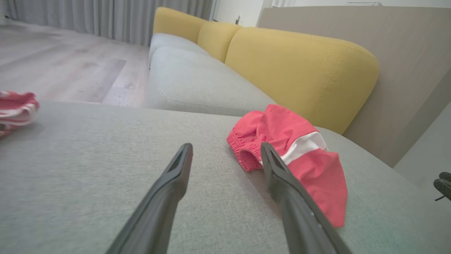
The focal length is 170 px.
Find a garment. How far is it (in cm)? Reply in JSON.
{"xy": [282, 124], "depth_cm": 24.9}
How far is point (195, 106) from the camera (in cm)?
56.3
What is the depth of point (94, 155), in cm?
20.1
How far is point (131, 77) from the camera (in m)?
1.56
